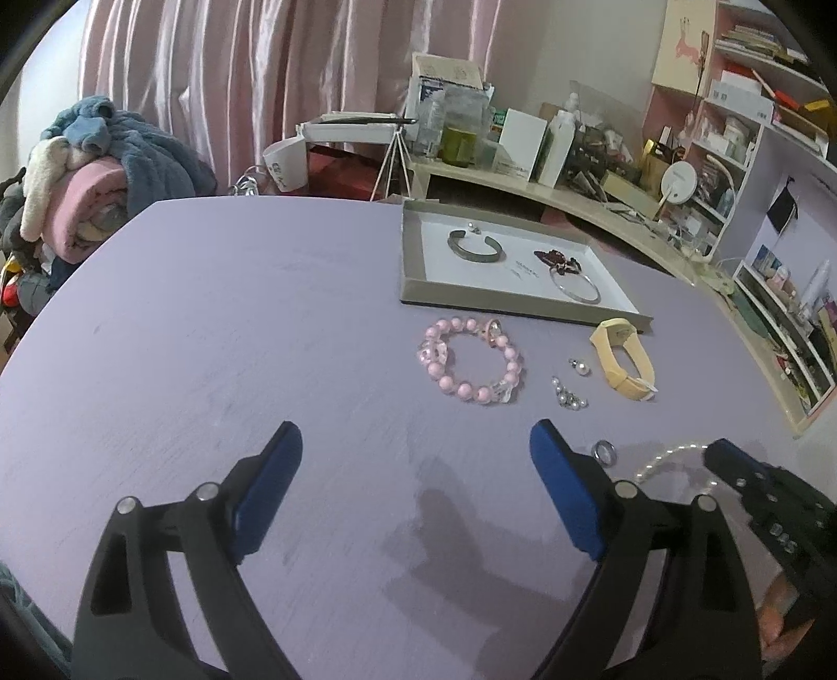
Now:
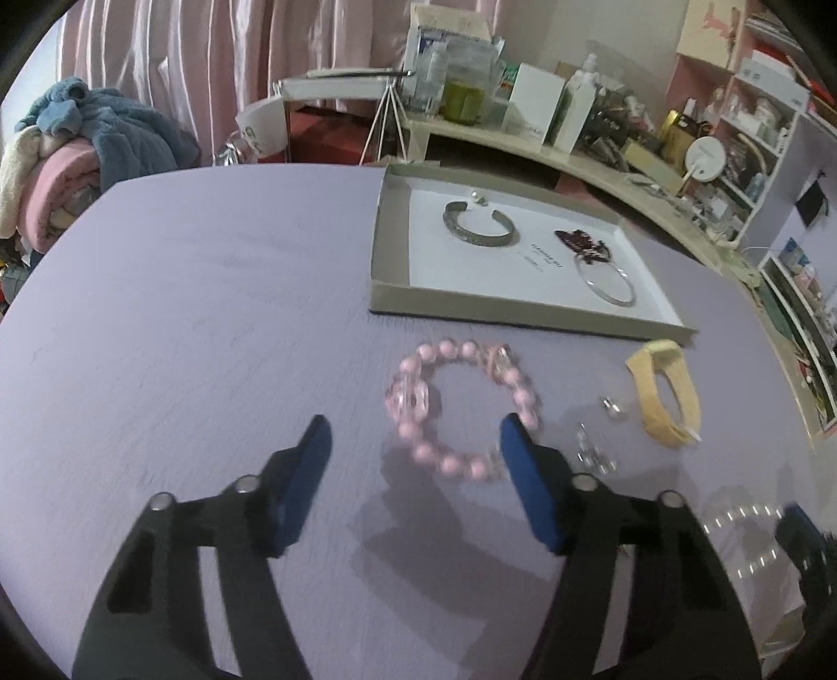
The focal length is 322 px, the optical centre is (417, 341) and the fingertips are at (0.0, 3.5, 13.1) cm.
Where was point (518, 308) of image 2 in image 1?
[507, 298]
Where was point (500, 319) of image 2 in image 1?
[493, 308]
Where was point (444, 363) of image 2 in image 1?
[454, 333]
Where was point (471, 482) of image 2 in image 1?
[479, 402]
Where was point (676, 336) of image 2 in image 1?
[634, 321]
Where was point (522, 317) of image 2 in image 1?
[509, 306]
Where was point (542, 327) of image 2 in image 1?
[525, 314]
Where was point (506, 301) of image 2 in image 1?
[497, 292]
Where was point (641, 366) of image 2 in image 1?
[600, 338]
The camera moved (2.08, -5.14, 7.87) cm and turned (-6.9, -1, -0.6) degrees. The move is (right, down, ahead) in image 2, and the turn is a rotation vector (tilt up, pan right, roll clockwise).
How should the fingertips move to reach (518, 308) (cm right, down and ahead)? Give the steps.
In image 1: (507, 298)
Lens distortion: small
Corrected for the turn = (507, 298) rotated by (6.9, 1, 0.6) degrees = (516, 258)
Disparity in y = 258 - 308 = -50 px
Pixels from centre = 258 - 341 = -83 px
Depth = (focal length · move down - pixels from centre · move ahead) / disparity = (322 · (-5.14) - (-83) · 7.87) / (-50) = (-1655.08 - (-653.21)) / (-50) = -1001.87 / (-50) = 20.0 cm
Right of the camera ≈ 6.5 cm
Down from the camera ≈ -2.2 cm
Offset = (right, down, depth) - fingertips = (6.5, -2.2, 20.0) - (0.0, 3.5, 13.1) = (6.5, -5.7, 6.9) cm
Would closing now pinch that exact spot? no
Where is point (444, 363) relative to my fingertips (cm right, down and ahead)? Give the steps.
In image 1: (454, 333)
Lens distortion: small
Corrected for the turn = (454, 333) rotated by (6.9, 1, 0.6) degrees = (460, 294)
Disparity in y = 294 - 363 = -69 px
Pixels from centre = 294 - 341 = -47 px
Depth = (focal length · move down - pixels from centre · move ahead) / disparity = (322 · (-5.14) - (-47) · 7.87) / (-69) = (-1655.08 - (-369.89)) / (-69) = -1285.19 / (-69) = 18.6 cm
Right of the camera = (x - centre x) · depth / focal length = (444 - 417) · 18.6 / 322 = 1.6 cm
Down from the camera = (y - centre y) · depth / focal length = (363 - 341) · 18.6 / 322 = 1.3 cm
Offset = (right, down, depth) - fingertips = (1.6, 1.3, 18.6) - (0.0, 3.5, 13.1) = (1.6, -2.2, 5.5) cm
Would closing now pinch that exact spot? no
